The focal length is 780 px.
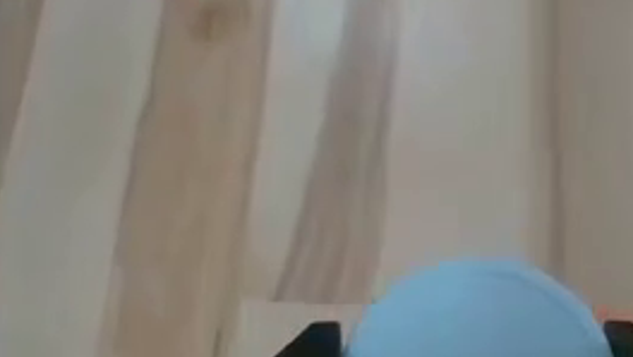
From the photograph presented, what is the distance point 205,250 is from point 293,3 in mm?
95

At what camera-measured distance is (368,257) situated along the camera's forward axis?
247mm

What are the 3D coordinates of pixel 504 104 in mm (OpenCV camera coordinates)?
(64, -25, 259)

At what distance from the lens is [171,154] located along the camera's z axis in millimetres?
272

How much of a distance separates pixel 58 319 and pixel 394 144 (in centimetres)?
12.1

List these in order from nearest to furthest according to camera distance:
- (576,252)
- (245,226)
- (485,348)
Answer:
(485,348) < (576,252) < (245,226)

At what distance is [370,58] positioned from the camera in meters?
0.274

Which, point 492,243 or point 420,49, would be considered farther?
point 420,49

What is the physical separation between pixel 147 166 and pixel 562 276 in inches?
5.58

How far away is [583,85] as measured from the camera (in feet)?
0.841

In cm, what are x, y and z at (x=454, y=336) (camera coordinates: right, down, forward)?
(1.8, 2.0, 9.7)

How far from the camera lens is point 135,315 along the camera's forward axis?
253 millimetres

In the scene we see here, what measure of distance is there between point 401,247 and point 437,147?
0.036m

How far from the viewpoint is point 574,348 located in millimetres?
93

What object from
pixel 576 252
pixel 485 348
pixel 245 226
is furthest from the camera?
pixel 245 226

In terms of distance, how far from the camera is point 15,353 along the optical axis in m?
0.255

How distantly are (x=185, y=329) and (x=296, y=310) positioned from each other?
0.115ft

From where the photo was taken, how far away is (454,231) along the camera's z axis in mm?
245

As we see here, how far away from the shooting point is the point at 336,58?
27.6 centimetres

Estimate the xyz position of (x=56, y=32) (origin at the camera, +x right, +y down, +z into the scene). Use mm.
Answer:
(-92, -52, 299)

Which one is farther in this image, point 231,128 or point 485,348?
point 231,128

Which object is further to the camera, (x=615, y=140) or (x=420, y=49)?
(x=420, y=49)

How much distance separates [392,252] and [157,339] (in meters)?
0.078
